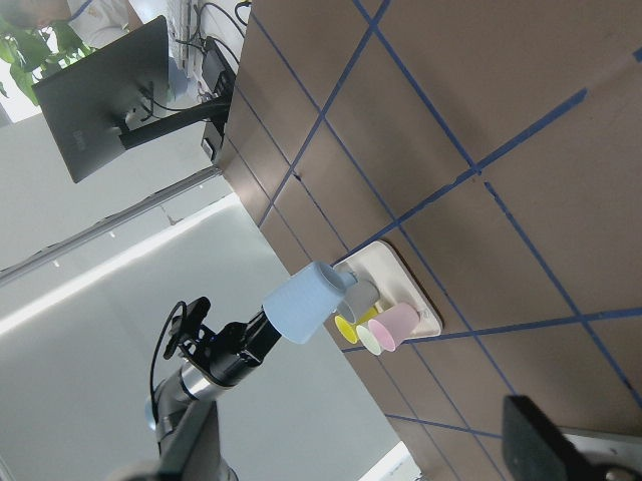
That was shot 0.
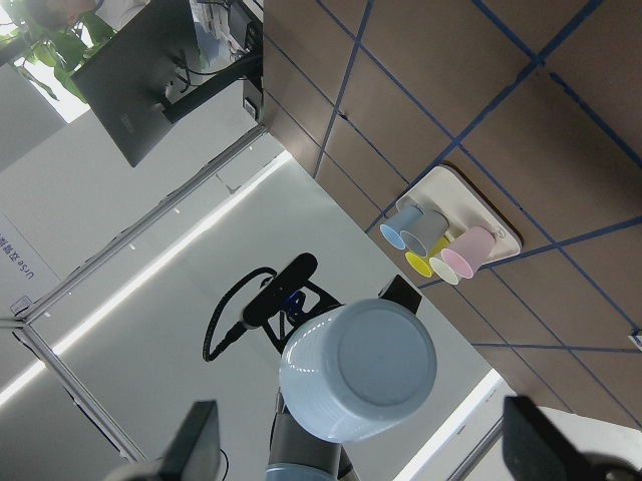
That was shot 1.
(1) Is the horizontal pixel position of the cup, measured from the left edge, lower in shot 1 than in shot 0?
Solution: no
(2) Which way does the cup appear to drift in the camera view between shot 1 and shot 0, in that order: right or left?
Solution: left
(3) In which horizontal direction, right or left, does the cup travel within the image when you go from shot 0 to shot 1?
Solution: right
